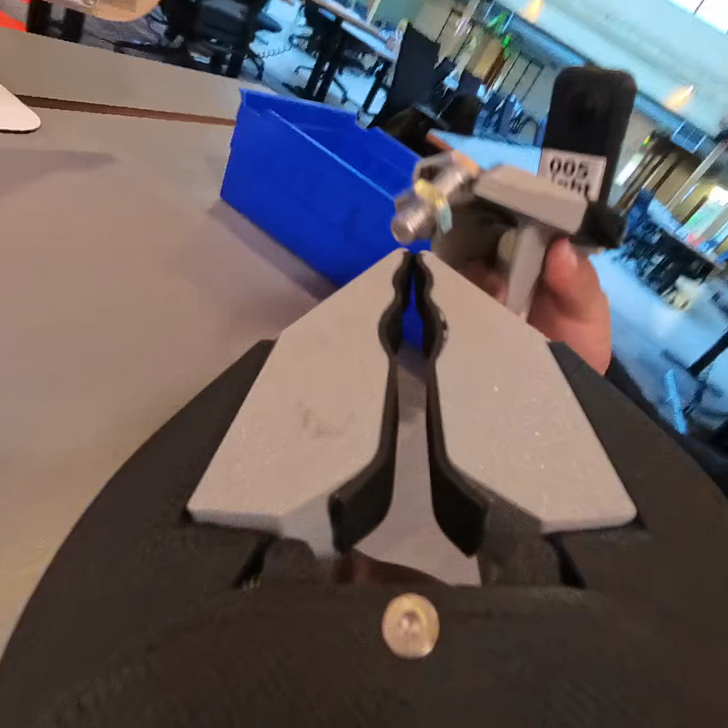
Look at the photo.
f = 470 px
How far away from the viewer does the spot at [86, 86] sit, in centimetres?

Maybe 49.5 centimetres.

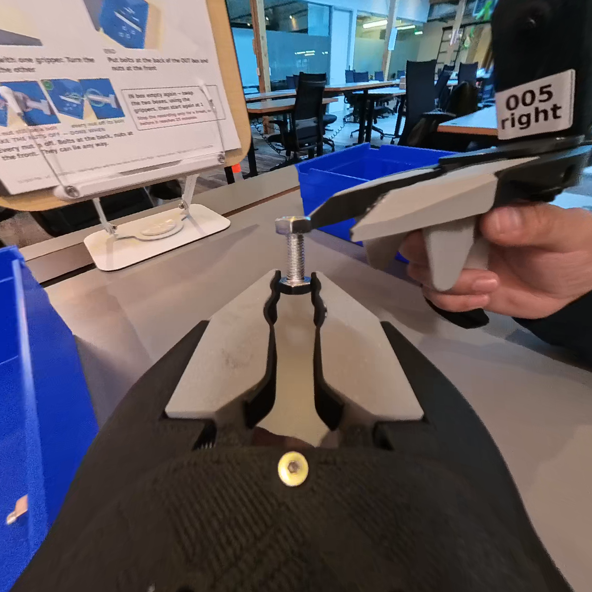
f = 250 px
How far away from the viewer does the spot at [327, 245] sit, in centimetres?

Maybe 40.2 centimetres.

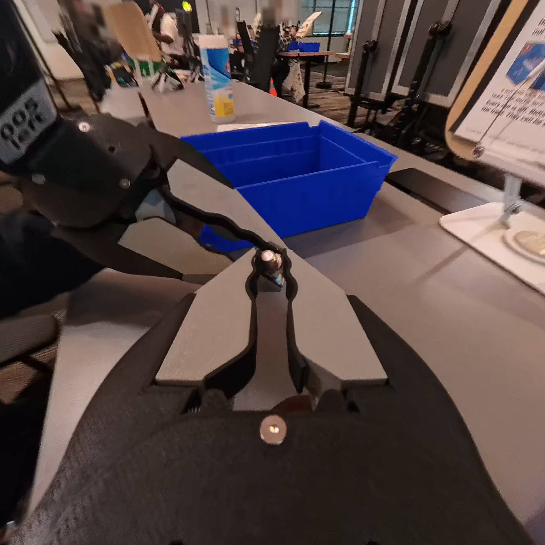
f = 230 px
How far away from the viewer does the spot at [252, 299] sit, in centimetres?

Maybe 10.0 centimetres.

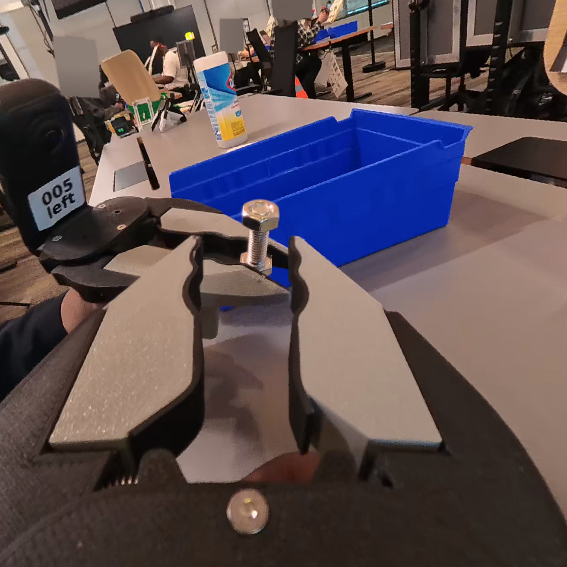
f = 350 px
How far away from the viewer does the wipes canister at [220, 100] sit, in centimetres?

Maybe 83.9 centimetres.

